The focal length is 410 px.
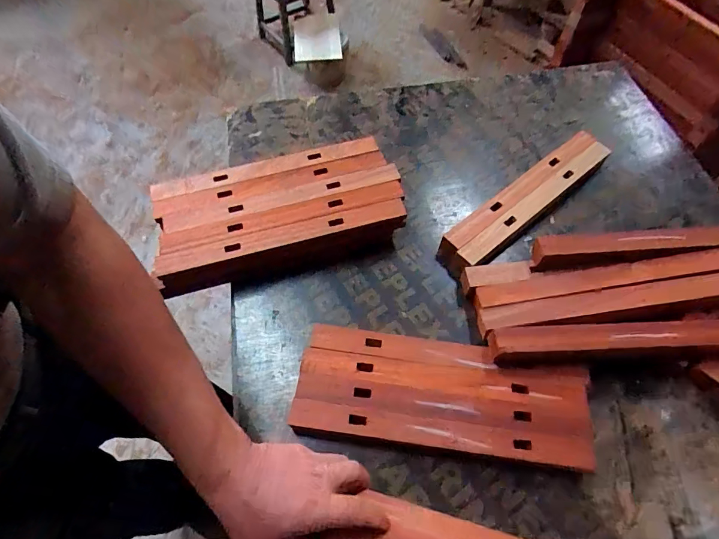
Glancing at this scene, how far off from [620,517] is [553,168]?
0.472 m

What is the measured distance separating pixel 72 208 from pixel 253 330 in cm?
28.8

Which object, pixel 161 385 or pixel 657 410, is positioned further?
pixel 657 410

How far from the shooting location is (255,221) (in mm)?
543

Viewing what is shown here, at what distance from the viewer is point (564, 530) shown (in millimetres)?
426

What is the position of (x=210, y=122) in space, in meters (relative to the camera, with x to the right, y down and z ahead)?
(-0.602, -0.592, 1.643)

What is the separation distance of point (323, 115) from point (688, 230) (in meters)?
0.588

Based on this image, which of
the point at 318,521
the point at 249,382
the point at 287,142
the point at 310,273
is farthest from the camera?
the point at 287,142

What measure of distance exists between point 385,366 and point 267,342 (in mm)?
157

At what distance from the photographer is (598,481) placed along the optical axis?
1.472 ft

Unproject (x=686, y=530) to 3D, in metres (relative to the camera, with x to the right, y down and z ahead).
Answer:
(0.346, 0.275, 0.431)

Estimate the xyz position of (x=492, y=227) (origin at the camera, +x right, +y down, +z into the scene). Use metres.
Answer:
(0.189, -0.059, 0.579)

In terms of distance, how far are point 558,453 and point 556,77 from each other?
0.720m

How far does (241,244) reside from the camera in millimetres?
523

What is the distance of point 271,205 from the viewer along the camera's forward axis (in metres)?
0.561

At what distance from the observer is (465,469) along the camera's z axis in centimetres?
45.2

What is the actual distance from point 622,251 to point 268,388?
490 millimetres

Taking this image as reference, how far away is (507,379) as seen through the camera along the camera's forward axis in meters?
0.474

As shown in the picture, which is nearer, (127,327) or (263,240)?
(127,327)

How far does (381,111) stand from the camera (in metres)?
0.750

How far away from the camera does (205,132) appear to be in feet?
5.397

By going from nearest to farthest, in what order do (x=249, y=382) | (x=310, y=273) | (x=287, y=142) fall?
(x=249, y=382), (x=310, y=273), (x=287, y=142)

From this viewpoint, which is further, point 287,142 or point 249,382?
point 287,142
